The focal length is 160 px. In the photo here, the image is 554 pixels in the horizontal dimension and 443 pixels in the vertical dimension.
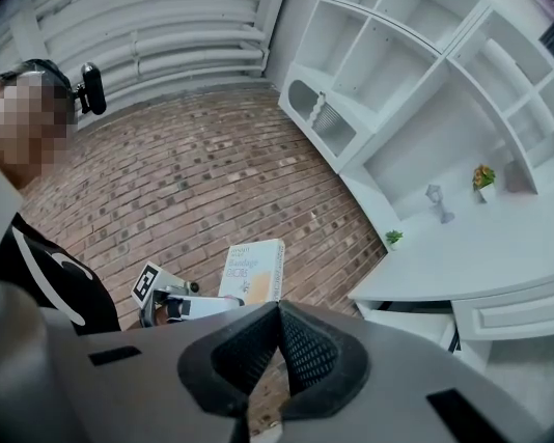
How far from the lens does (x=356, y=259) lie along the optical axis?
2.579ft

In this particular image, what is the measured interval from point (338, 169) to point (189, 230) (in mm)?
785

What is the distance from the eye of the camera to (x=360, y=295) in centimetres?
51.9

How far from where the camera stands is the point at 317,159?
0.989 m

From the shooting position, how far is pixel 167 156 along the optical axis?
0.716 m

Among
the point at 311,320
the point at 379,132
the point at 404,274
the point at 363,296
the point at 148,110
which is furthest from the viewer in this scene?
the point at 148,110

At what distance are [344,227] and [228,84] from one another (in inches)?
60.14

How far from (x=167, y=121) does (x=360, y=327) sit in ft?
4.142

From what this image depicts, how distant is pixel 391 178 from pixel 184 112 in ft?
4.631

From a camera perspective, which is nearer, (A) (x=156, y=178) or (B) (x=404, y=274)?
(B) (x=404, y=274)

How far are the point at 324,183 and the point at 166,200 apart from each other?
0.857m

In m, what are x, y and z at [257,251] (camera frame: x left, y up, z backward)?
(0.025, -0.038, -0.197)

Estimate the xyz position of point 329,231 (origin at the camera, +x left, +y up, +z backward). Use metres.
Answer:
(-0.276, -0.054, -0.802)

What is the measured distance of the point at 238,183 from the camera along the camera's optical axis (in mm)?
764

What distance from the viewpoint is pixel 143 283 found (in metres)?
0.187

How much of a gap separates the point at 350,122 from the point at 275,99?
0.906 m

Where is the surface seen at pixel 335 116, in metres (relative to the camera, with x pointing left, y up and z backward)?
(-0.280, 0.505, -0.649)

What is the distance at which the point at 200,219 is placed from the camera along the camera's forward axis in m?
0.651

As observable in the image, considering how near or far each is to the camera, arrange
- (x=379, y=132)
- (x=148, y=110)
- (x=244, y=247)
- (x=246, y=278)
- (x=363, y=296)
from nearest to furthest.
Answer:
(x=246, y=278), (x=244, y=247), (x=363, y=296), (x=379, y=132), (x=148, y=110)

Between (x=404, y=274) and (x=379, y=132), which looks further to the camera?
(x=379, y=132)

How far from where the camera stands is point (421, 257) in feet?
1.465

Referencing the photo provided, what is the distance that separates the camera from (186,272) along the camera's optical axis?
0.558 m

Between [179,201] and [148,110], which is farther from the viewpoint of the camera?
[148,110]
